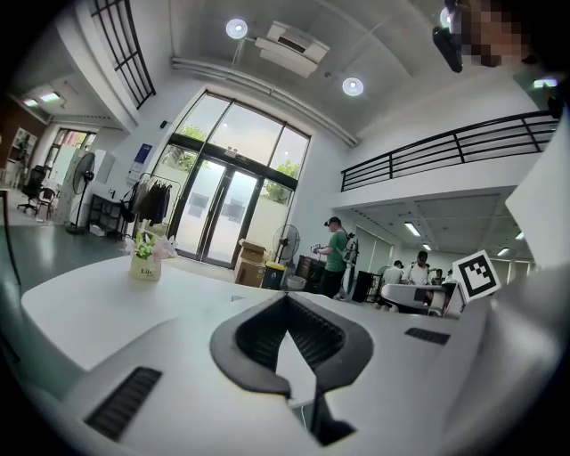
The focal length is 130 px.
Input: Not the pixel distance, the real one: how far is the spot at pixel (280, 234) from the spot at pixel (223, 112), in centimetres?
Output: approx. 375.4 centimetres
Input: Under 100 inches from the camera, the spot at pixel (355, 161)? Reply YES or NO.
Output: NO
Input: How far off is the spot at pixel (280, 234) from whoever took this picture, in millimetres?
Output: approx. 3499 millimetres
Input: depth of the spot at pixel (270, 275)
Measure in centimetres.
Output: approx. 249.0 centimetres
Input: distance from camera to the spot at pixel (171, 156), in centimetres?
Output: approx. 241.6 centimetres
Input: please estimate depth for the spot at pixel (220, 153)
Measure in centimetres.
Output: approx. 283.6 centimetres
